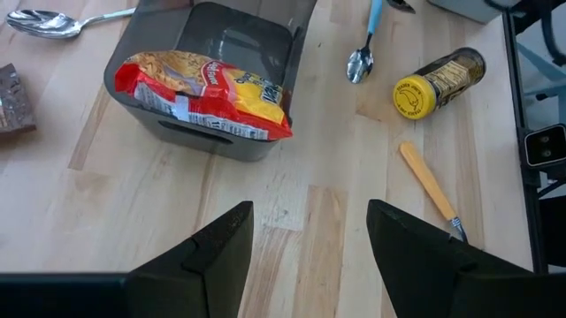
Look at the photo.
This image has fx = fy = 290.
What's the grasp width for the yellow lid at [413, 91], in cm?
4.8 cm

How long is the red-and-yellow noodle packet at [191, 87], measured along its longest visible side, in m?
0.103 m

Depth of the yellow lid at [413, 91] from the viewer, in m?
0.311 m

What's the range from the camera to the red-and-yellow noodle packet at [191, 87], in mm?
180 mm

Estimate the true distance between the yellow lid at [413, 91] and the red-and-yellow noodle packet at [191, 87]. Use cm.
23.9 cm

